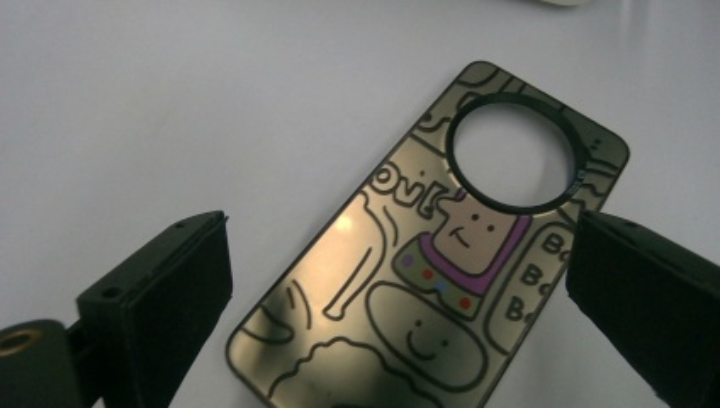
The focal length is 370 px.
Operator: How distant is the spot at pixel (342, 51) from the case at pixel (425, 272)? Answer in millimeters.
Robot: 113 mm or so.
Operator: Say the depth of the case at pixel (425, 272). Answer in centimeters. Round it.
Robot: About 13 cm.
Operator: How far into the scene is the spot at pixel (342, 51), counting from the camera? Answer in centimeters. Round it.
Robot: I'd say 18 cm.
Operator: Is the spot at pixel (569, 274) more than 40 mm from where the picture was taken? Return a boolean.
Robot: True
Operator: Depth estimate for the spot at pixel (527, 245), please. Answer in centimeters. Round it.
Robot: Around 14 cm.
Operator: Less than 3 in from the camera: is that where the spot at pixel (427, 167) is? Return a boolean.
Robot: False
